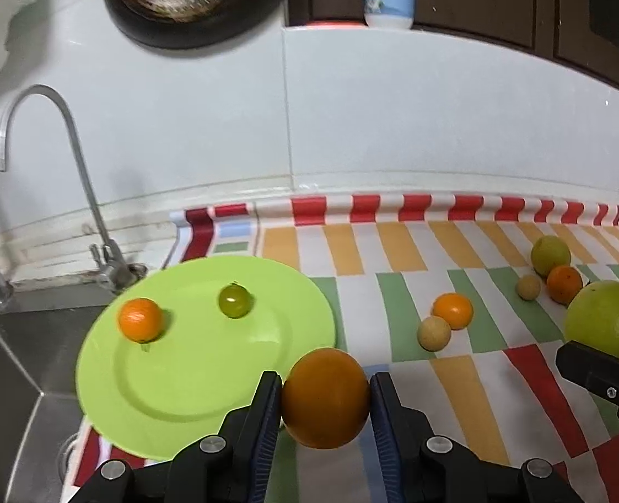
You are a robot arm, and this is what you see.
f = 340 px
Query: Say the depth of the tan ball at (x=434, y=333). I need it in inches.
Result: Somewhere near 9.5 in.
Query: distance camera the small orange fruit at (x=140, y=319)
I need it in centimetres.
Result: Somewhere near 24.8 cm.
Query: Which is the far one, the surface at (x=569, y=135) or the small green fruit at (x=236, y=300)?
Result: The surface at (x=569, y=135).
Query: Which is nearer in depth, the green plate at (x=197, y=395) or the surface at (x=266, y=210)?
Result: The closer one is the green plate at (x=197, y=395).
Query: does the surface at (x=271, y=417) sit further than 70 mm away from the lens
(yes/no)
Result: Yes
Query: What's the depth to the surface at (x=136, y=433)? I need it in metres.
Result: 0.178 m.
